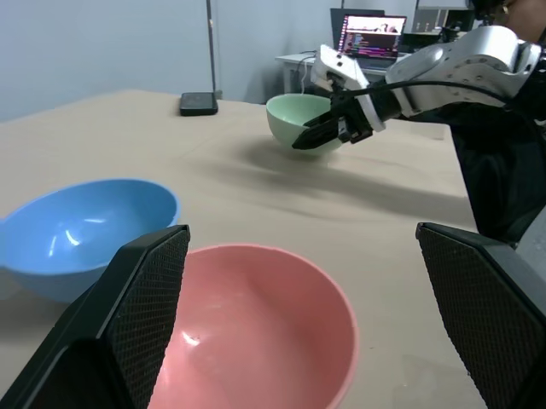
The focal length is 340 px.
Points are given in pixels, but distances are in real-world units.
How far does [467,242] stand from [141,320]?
0.241 feet

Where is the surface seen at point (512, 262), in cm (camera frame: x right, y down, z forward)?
(4.9, 1.2, 6.9)

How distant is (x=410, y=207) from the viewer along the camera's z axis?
39.0cm

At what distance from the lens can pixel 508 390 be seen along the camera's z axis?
0.064 metres

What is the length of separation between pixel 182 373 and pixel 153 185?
0.549 feet

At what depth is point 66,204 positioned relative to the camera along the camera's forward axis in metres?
0.301

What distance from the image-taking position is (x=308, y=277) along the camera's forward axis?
0.223 m

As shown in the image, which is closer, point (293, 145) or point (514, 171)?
point (293, 145)

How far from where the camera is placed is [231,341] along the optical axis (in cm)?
22.8

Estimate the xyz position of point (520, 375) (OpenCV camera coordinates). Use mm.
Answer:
(45, 31, 61)

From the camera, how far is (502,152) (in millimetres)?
845

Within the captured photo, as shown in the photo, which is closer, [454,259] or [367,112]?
[454,259]

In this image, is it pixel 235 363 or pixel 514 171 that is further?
pixel 514 171

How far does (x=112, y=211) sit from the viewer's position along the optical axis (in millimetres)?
319

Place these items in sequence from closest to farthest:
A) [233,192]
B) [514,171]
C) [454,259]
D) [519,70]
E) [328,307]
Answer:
1. [454,259]
2. [328,307]
3. [519,70]
4. [233,192]
5. [514,171]

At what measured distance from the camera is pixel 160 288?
7.9cm

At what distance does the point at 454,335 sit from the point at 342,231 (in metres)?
0.266

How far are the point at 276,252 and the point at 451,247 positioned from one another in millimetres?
159

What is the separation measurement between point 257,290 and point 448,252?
174 millimetres

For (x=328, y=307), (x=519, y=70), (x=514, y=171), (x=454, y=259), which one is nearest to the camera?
(x=454, y=259)

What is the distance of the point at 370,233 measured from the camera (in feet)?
1.134

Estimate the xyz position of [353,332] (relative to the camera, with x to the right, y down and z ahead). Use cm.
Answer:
(4.3, 6.7, 17.8)

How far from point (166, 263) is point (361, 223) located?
300 mm
